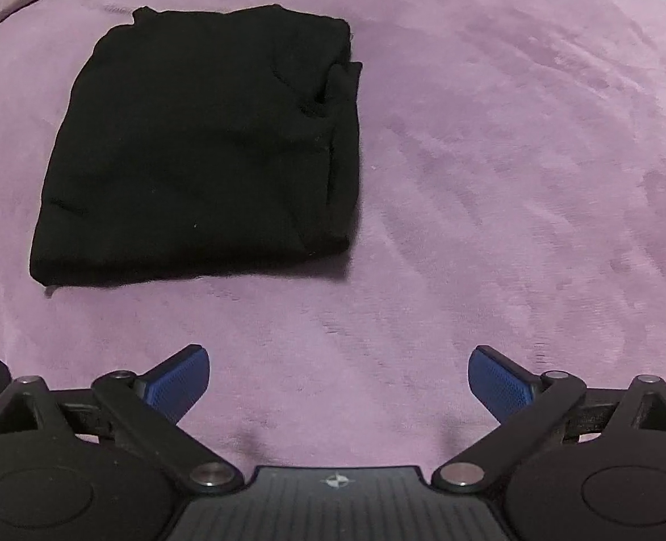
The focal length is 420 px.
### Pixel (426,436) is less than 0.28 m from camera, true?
Yes.

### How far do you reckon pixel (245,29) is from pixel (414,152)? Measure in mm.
~179 mm.

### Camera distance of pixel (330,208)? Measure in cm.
~22.5 cm.

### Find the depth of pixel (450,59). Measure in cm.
~30.5 cm.

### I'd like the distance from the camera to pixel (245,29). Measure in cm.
~30.5 cm.

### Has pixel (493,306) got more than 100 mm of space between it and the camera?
Yes.

